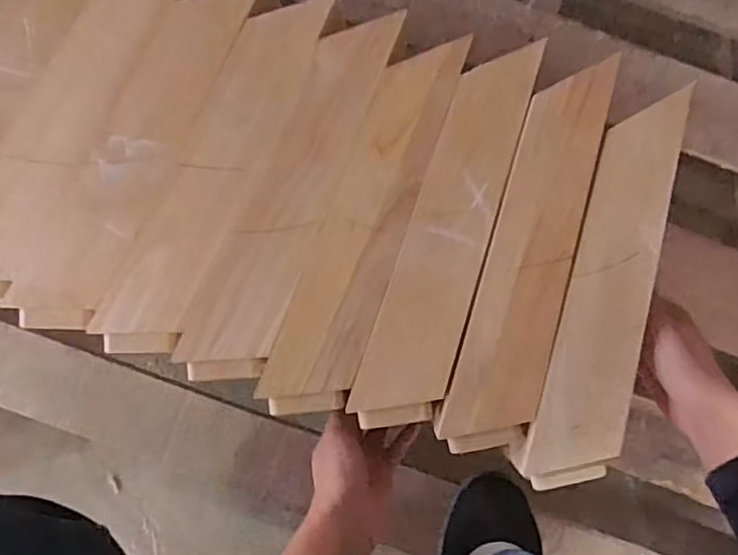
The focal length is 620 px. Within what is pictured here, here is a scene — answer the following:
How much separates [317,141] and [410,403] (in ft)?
0.669

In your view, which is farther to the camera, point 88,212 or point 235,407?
point 235,407

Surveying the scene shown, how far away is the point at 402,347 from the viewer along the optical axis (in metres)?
0.447

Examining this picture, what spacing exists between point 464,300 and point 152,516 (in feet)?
1.541

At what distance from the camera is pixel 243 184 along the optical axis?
453mm

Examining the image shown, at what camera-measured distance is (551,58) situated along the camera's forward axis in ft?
1.861

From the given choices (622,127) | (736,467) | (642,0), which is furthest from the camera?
(642,0)

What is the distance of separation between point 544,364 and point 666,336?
0.293ft

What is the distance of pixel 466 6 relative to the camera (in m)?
0.596

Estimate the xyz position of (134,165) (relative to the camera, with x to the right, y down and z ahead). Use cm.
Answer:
(-17.2, -8.2, 45.1)

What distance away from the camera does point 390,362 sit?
0.447 meters

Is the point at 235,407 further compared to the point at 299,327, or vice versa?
the point at 235,407

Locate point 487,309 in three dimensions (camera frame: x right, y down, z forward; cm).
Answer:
(8.5, 2.3, 44.5)

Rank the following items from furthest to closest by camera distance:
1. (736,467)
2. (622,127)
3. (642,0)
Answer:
(642,0) > (622,127) > (736,467)

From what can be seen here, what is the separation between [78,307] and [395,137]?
262 millimetres

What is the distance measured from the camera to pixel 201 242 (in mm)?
450

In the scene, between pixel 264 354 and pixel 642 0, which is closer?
pixel 264 354

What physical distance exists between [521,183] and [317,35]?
18.6cm

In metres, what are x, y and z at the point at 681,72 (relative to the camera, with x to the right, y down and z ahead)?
(0.289, -0.189, 0.570)

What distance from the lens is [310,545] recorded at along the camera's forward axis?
0.414 meters

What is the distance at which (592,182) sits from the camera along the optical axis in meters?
0.445

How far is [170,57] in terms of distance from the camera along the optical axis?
1.496 ft

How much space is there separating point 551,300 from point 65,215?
36.0 centimetres
